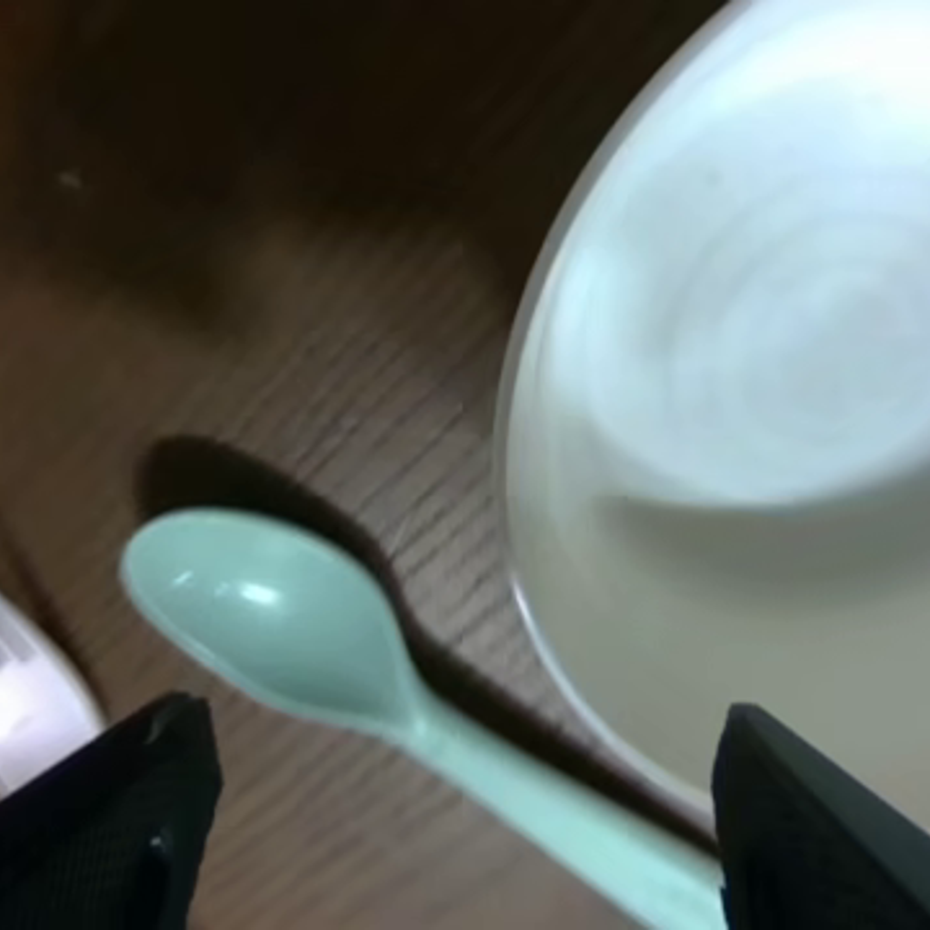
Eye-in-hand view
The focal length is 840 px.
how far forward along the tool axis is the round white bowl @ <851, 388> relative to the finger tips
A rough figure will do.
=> The round white bowl @ <851, 388>: 6 cm.
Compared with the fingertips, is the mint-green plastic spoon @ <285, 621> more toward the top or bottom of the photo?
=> The mint-green plastic spoon @ <285, 621> is closer to the top edge than the fingertips.
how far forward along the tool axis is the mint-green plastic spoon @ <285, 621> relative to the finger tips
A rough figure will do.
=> The mint-green plastic spoon @ <285, 621>: 5 cm.
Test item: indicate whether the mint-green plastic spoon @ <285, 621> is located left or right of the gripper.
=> From what I can see, left.
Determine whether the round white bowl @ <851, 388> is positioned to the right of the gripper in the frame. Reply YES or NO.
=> YES.
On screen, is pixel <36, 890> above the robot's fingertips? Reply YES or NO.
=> NO.
